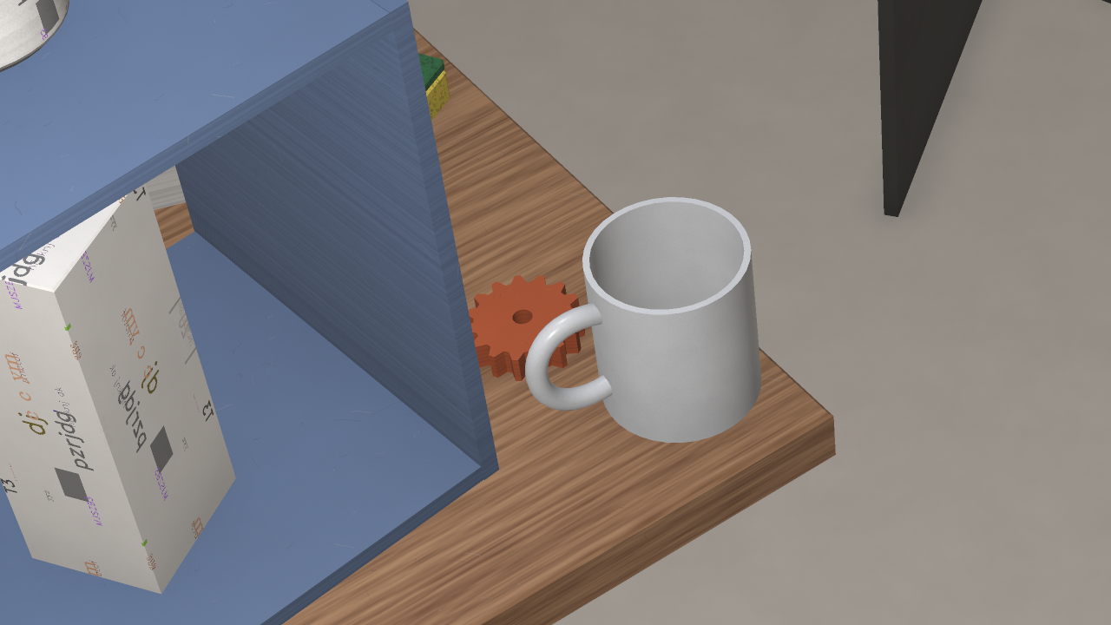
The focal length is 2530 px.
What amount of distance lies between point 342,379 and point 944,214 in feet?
4.46

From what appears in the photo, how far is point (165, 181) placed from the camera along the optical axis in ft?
4.15

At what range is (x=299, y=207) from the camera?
111.7 cm

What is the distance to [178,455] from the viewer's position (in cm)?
107.2

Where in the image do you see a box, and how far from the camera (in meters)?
(106,403), 1.008 meters

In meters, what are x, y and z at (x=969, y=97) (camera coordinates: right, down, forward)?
(0.418, -0.216, 2.548)

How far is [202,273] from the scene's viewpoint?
4.017ft

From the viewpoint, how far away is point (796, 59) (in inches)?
103.16

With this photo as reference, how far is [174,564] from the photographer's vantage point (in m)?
1.09

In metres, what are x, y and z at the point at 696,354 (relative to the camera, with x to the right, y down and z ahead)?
(0.061, 0.018, 1.086)

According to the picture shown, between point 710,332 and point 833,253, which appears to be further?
point 833,253

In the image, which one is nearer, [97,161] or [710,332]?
[97,161]

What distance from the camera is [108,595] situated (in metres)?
1.09

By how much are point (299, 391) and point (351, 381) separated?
25 mm

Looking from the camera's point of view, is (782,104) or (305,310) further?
(782,104)

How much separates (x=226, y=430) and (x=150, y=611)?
0.344 ft

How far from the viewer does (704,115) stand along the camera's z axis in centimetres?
257.4

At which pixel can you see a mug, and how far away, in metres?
[668,351], 1.082 metres

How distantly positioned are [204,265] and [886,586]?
3.388 ft
